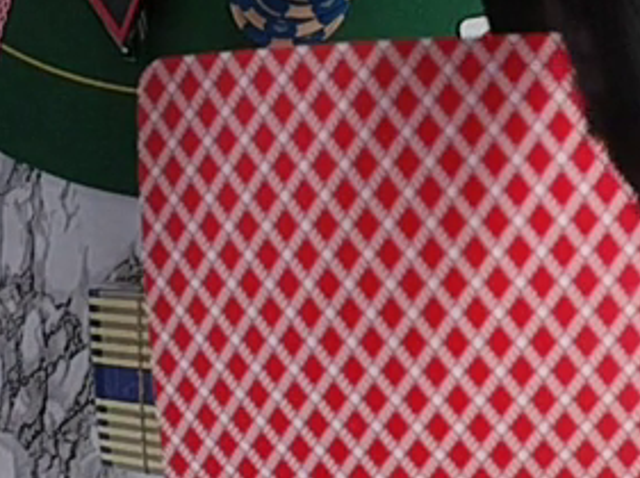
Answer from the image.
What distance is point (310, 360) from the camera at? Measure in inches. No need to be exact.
I'd estimate 3 in.
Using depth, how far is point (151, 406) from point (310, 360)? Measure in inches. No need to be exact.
Straight line: 8 in.
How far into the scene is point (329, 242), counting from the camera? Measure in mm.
It's roughly 70 mm from the lens.
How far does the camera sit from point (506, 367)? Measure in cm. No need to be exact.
About 7 cm from the camera.
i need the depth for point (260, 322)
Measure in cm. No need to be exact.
It's 7 cm away.
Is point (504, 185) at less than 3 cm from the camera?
no
